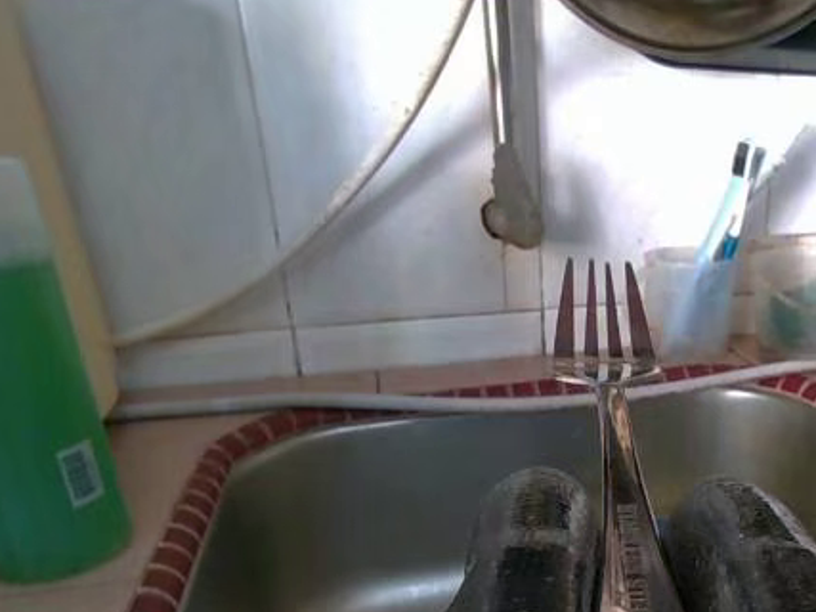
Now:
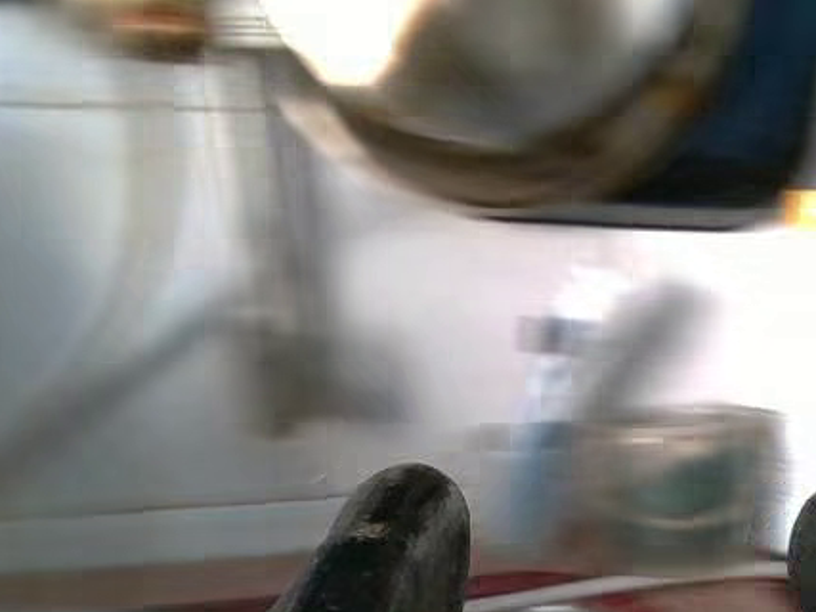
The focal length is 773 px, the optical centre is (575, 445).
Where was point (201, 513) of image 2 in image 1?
[426, 324]
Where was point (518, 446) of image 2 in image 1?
[697, 258]
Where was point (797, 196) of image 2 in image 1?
out of view
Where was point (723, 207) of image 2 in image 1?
out of view
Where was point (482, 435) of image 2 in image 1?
[662, 254]
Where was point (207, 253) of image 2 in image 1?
[445, 92]
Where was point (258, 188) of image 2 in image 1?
[493, 33]
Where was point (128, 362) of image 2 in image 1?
[376, 189]
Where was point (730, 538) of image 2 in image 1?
out of view
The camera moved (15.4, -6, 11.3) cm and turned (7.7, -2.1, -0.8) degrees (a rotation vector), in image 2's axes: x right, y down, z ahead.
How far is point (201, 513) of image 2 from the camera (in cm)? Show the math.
Same point in image 1: (426, 324)
Lens distortion: small
Corrected for the turn = (426, 324) rotated by (-7.7, 2.1, 0.8) degrees = (458, 427)
Shift in x = 458 - 201 = 257 px
Pixels from centre = 458 - 575 = -117 px
Depth = (focal length * move right - pixels from centre * move ahead) / shift = (773 * 15.4 - (-117) * 11.3) / 257 = (11904.2 - (-1322.1)) / 257 = 13226.3 / 257 = 51.5 cm
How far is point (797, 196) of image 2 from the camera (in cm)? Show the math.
Same point in image 1: out of view, so can't triangulate
Depth by eye: about 46.9 cm
